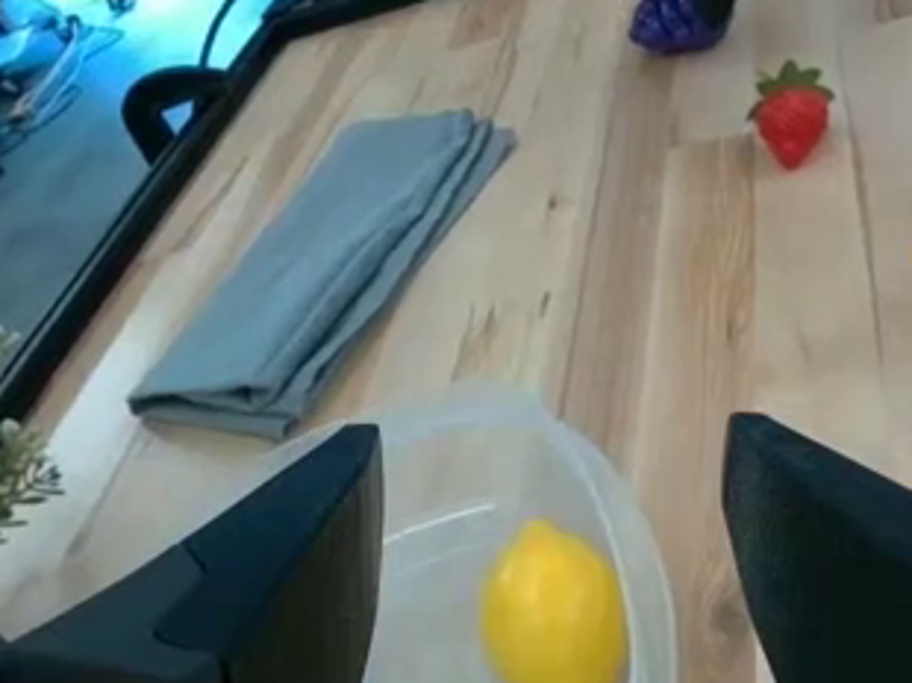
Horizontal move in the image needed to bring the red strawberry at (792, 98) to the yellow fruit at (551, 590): left.
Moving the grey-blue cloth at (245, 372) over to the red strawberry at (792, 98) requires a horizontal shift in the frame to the right.
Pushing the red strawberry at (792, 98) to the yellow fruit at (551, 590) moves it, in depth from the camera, closer
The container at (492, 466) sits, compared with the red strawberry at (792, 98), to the left in the photo.
